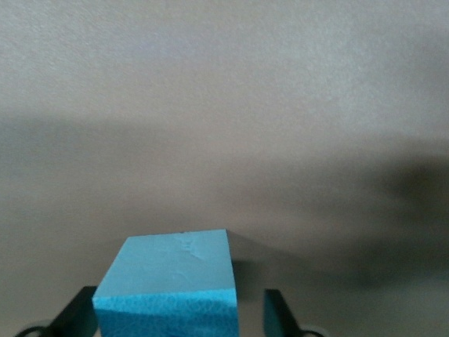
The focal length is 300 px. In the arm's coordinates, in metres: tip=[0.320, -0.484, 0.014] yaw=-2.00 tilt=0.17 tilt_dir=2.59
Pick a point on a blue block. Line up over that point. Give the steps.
Blue block: pixel (171, 314)
Going straight down, the gripper lands at: (181, 306)
Gap right in the image ≈ 0.001 m
Gap up in the image ≈ 0.027 m, ignoring height (the point only appears below the landing spot because of the viewpoint)
Image right, in the arm's axes = (cos(yaw), sin(yaw)) = (cos(-2.00), sin(-2.00)) = (-0.416, -0.909)
Image up, in the arm's axes = (-sin(yaw), cos(yaw)) = (0.909, -0.416)
Move = gap right × image right + gap up × image up = 0.001 × (-0.416, -0.909) + 0.027 × (0.909, -0.416) = (0.024, -0.012) m
Target = tip + move = (0.320, -0.484) + (0.024, -0.012) = (0.344, -0.496) m
Distance to move = √(0.024² + (-0.012)²) = 0.027 m
Already lined up (within 0.02 m)? 0.027 ≥ 0.02, so no
